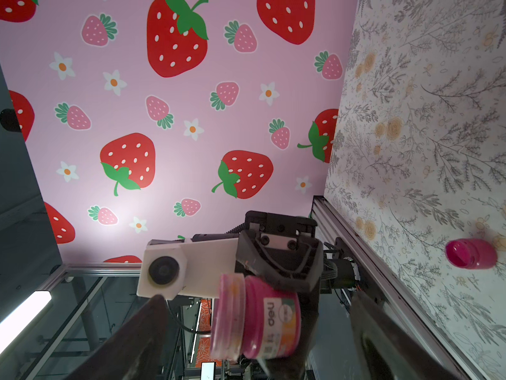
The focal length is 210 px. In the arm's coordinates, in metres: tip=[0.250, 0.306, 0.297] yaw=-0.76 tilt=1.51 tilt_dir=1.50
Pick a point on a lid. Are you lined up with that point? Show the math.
Lid: at (229, 313)
Where the gripper would land if lowered straight down: (259, 308)
Error right in the image ~ 0.006 m, after correcting for the viewing angle (in raw pixels, the point is left of the landing spot)
Error up in the image ~ -0.001 m
Image right, in the arm's axes = (cos(yaw), sin(yaw)) = (cos(-0.76), sin(-0.76)) = (0.725, -0.689)
Image up, in the arm's axes = (-sin(yaw), cos(yaw)) = (0.689, 0.725)
Move = error right * image right + error up * image up = 0.006 * (0.725, -0.689) + (-0.001) * (0.689, 0.725) = (0.004, -0.005) m
New position = tip + move = (0.250, 0.306) + (0.004, -0.005) = (0.254, 0.301) m
Distance to move = sqrt(0.004**2 + (-0.005)**2) = 0.006 m
Lined up (within 0.02 m)? 0.006 < 0.02, so yes
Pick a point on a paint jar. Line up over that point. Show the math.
Paint jar: at (257, 313)
Where the gripper would land if lowered straight down: (259, 308)
Error right in the image ~ 0.006 m
Error up in the image ~ -0.002 m
Image right, in the arm's axes = (cos(yaw), sin(yaw)) = (cos(-0.76), sin(-0.76)) = (0.725, -0.689)
Image up, in the arm's axes = (-sin(yaw), cos(yaw)) = (0.689, 0.725)
Move = error right * image right + error up * image up = 0.006 * (0.725, -0.689) + (-0.002) * (0.689, 0.725) = (0.003, -0.006) m
New position = tip + move = (0.250, 0.306) + (0.003, -0.006) = (0.253, 0.300) m
Distance to move = sqrt(0.003**2 + (-0.006)**2) = 0.007 m
Lined up before moving (within 0.02 m)? 0.007 < 0.02, so yes
